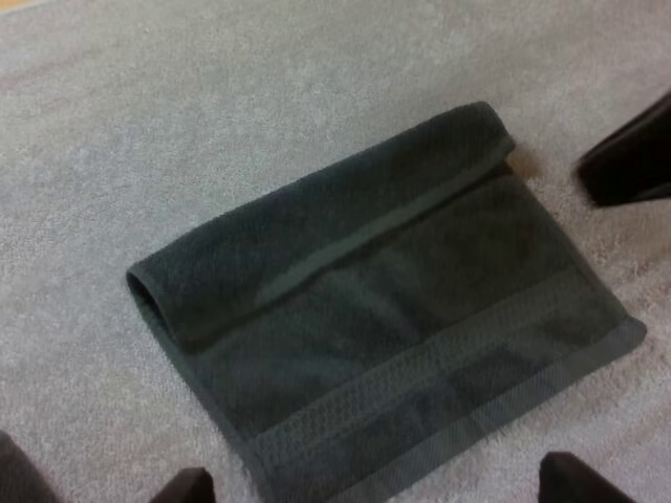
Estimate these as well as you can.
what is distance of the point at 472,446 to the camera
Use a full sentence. Measured from the camera, the point at 472,446 is 36.8 centimetres away.
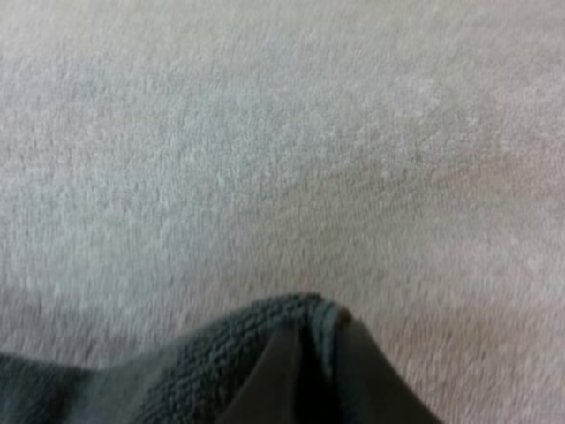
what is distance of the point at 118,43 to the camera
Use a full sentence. Measured from the camera, the point at 118,43 is 29.4 centimetres away.
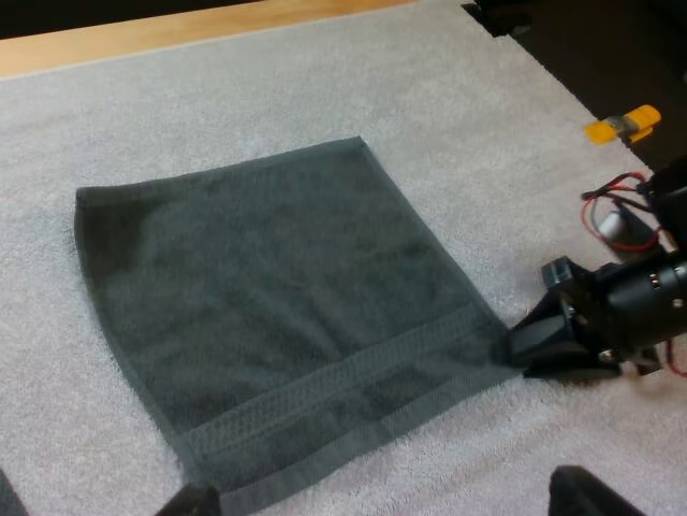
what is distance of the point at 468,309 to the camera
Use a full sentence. Measured from the camera, the point at 468,309 is 51.0 centimetres away.
